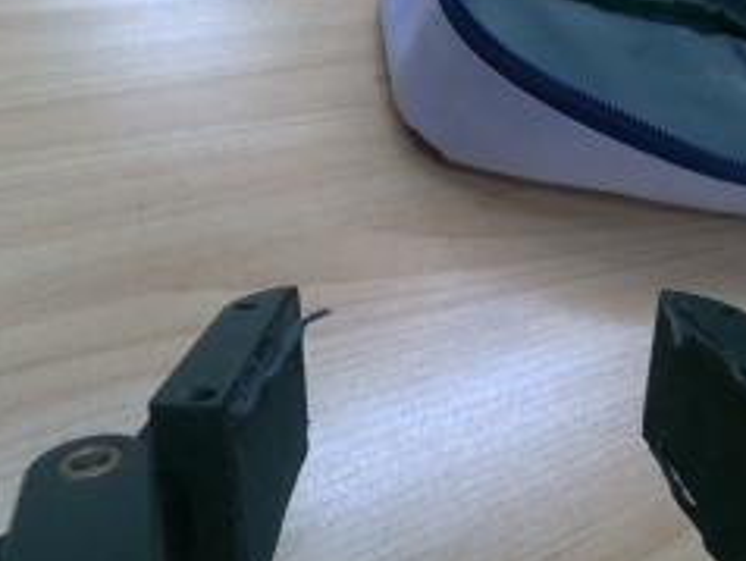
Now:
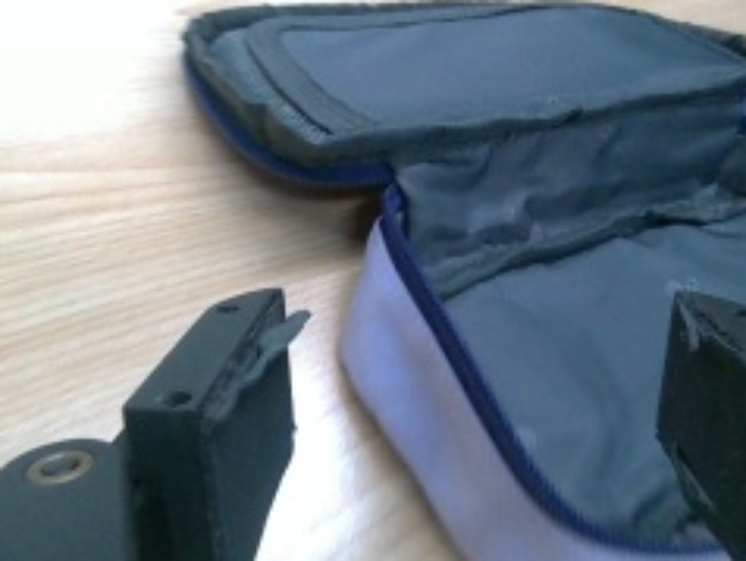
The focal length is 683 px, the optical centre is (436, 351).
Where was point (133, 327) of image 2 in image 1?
[337, 493]
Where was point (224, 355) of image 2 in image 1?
on the gripper
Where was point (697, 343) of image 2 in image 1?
on the gripper
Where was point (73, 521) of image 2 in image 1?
on the gripper
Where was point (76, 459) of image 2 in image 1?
on the gripper
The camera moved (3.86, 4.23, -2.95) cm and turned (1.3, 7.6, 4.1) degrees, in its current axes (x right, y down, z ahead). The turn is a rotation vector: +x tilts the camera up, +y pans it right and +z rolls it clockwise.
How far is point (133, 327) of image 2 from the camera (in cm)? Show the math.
Same point in image 1: (337, 493)
Lens distortion: small
Corrected for the turn = (337, 493) rotated by (-1.3, -7.6, -4.1) degrees = (253, 524)
Parallax in y = 524 - 327 = 197 px
Pixels from centre = 524 - 351 = 173 px
Depth = (focal length * move down - pixels from centre * move ahead) / parallax = (683 * 4.23 - 173 * (-2.95)) / 197 = (2889.09 - (-510.35)) / 197 = 3399.44 / 197 = 17.3 cm
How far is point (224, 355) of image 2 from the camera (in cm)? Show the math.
Same point in image 1: it moves with the camera, so can't triangulate
Estimated depth: about 8.3 cm
